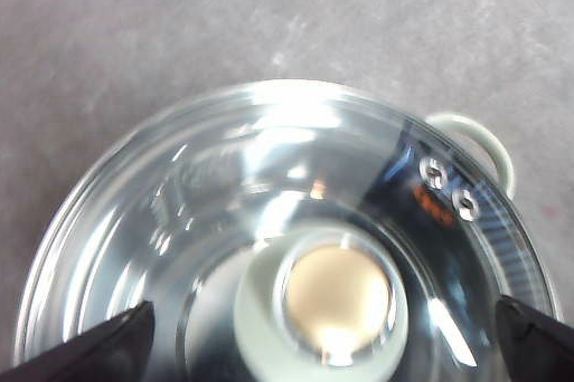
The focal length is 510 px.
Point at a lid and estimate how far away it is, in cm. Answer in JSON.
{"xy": [321, 250], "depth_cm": 19.0}
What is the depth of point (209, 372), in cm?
29.7
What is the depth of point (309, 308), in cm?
18.0
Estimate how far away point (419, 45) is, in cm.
47.3
